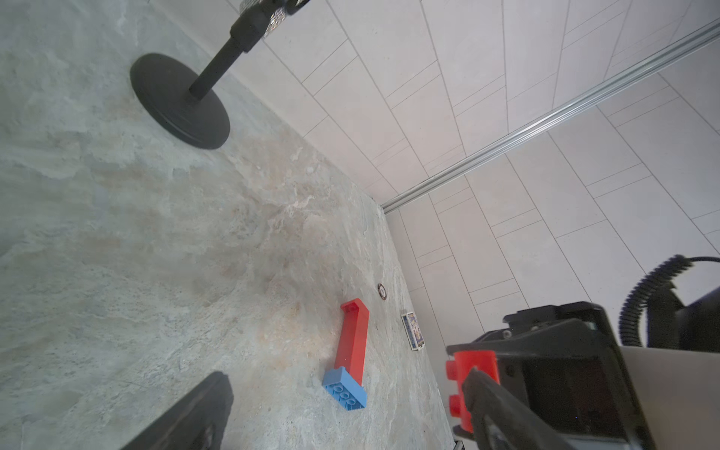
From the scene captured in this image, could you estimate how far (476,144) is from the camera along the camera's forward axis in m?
0.744

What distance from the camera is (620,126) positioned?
2.085 feet

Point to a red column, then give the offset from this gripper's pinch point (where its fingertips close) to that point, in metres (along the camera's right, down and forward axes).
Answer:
(352, 339), offset (0.004, 0.094, 0.280)

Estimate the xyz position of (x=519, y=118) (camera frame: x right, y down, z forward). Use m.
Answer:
(0.464, -0.302, 0.690)

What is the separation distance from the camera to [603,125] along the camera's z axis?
653 millimetres

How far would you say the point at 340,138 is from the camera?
61.4cm

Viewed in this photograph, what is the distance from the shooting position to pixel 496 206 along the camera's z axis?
2.445ft

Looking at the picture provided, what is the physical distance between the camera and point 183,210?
258 mm

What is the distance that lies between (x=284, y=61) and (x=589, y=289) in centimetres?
81.6

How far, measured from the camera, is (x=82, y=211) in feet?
0.621

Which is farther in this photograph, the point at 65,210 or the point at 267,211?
the point at 267,211

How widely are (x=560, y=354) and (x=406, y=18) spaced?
1.643ft

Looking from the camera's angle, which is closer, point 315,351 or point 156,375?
point 156,375

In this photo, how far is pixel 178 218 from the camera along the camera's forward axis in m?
0.250

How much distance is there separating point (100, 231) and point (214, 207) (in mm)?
107

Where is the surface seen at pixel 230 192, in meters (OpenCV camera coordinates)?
(-0.152, -0.052, 0.320)

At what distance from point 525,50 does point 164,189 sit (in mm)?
690

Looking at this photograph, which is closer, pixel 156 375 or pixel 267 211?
pixel 156 375
